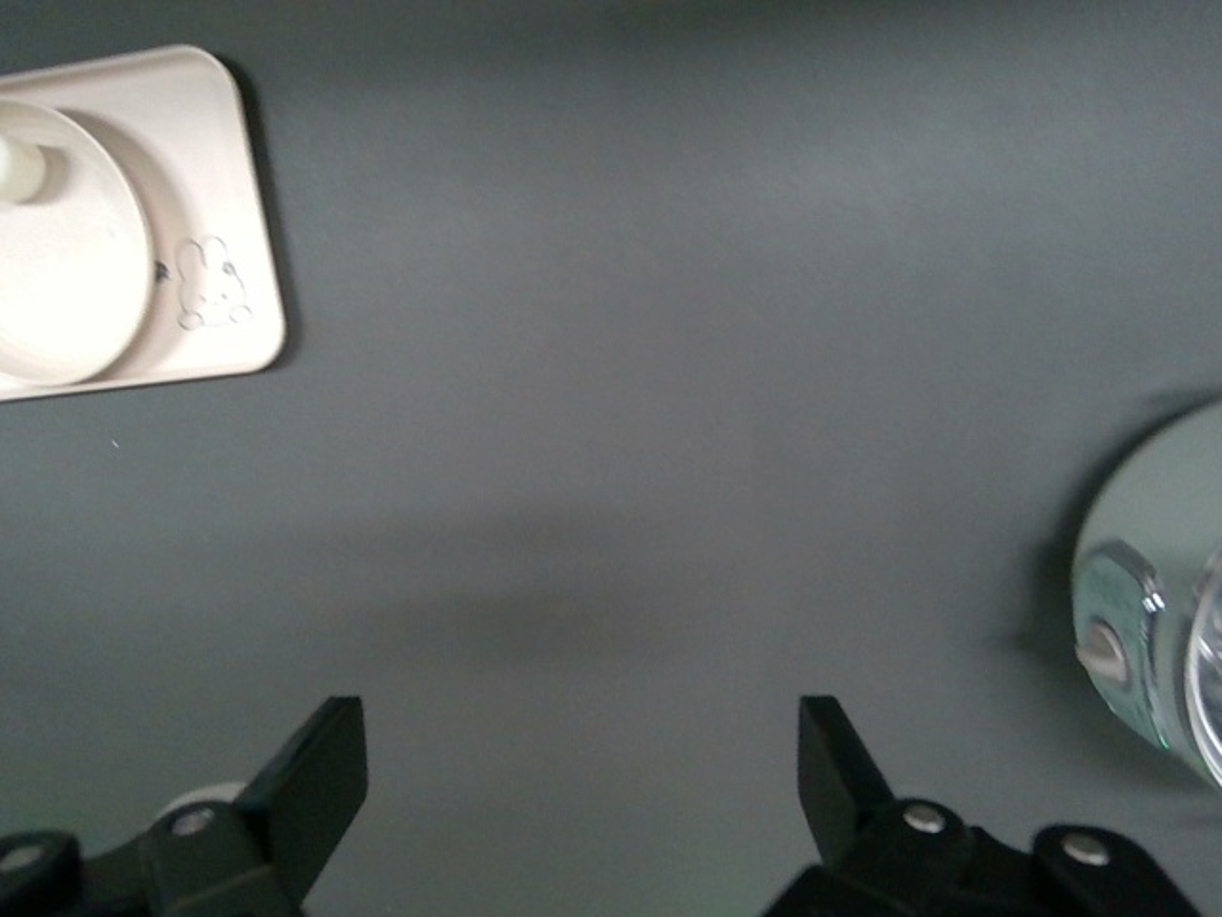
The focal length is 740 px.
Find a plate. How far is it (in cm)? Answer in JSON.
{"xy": [79, 239], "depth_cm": 54.9}
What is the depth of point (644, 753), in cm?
58.1
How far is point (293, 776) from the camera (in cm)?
12.2
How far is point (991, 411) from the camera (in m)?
0.496
